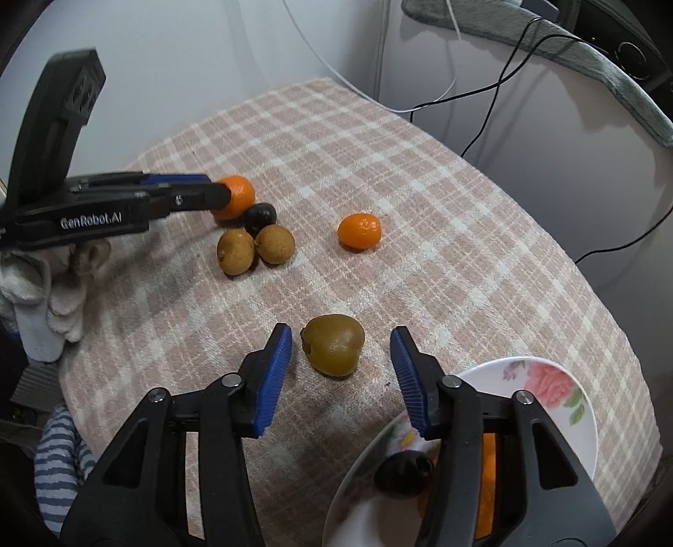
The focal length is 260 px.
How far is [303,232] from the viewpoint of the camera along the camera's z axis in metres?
0.182

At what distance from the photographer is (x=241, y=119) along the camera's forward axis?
262 millimetres

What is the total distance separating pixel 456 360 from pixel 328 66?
0.427m

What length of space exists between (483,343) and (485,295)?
0.112ft

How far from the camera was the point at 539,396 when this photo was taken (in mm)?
103

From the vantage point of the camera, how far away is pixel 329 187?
20.4 cm

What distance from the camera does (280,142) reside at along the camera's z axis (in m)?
0.234

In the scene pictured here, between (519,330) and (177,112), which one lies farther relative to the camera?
(177,112)

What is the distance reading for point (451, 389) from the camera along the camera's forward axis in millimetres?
71

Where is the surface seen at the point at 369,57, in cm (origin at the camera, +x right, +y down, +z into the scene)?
(5.6, -37.6, 35.4)

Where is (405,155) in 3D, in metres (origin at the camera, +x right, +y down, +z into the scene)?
(0.064, -0.105, 0.226)

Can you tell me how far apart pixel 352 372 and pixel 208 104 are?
35.0cm

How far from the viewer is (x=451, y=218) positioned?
191 millimetres

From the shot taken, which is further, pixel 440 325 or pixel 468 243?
pixel 468 243

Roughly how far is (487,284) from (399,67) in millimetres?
410

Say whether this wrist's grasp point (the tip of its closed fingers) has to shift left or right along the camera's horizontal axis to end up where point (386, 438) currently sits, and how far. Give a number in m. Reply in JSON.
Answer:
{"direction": "right", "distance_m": 0.020}

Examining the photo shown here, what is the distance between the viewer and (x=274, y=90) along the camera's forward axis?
300mm

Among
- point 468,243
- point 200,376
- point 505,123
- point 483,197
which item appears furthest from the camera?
point 505,123

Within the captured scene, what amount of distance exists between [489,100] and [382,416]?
15.97 inches

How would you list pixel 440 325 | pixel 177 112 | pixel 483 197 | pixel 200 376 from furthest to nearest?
pixel 177 112, pixel 483 197, pixel 440 325, pixel 200 376

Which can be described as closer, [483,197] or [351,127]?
[483,197]

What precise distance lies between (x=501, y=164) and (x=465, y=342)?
0.323 m

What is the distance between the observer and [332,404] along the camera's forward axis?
0.419ft

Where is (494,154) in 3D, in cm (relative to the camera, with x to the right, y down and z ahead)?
(24.3, -17.4, 32.4)

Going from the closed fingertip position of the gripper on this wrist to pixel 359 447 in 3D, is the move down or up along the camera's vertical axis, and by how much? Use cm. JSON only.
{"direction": "down", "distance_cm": 6.2}

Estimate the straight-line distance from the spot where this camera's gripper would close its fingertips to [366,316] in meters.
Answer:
0.029

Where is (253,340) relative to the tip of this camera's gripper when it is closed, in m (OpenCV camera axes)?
(-0.051, 0.007, 0.014)
